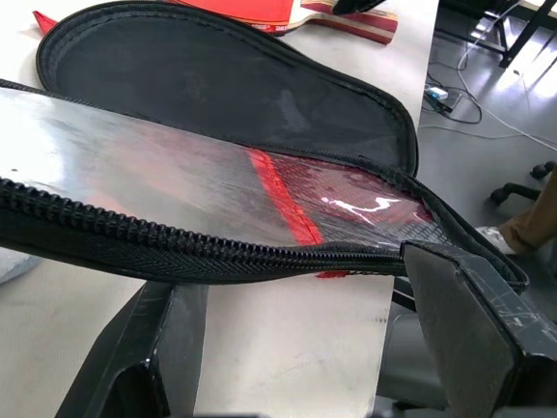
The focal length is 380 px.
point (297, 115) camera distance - 28.3 cm
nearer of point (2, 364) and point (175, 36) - Point (2, 364)
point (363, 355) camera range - 18.4 cm
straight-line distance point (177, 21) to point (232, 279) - 29.3 cm
